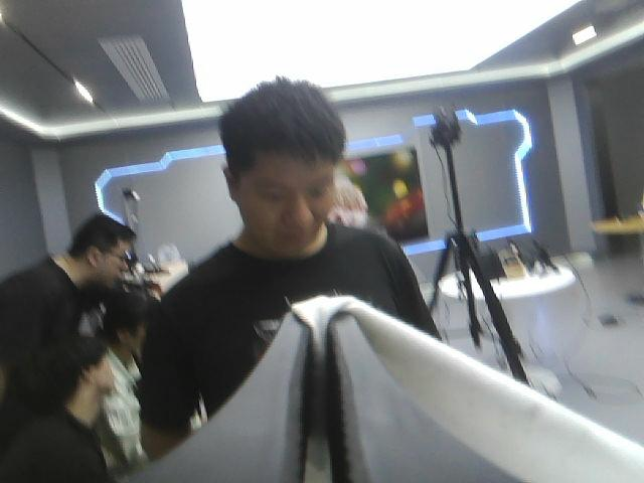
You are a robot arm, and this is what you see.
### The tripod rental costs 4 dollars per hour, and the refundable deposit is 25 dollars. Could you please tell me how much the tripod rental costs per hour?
4 dollars per hour

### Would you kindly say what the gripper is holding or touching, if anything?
Sorry, that isn't clear from this view.

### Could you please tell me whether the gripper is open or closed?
I'm sorry, but the gripper's jaws can't be made out clearly enough to tell.

### From the T-shirt at (x=482, y=401), how far is the spot at (x=549, y=117) (mm)? Leave out the unit.
4954

### Can you see whether the T-shirt at (x=482, y=401) or the spot at (x=443, y=122) is farther from the camera?
spot at (x=443, y=122)

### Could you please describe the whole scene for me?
A person with short dark hair and a black T-shirt is looking down in a grey-walled indoor room, with several other people at the left. Behind them are a screen, glowing blue outlines on the wall and a black tripod, with a large bright light panel overhead. A blurry white and grey shape fills the lower foreground.

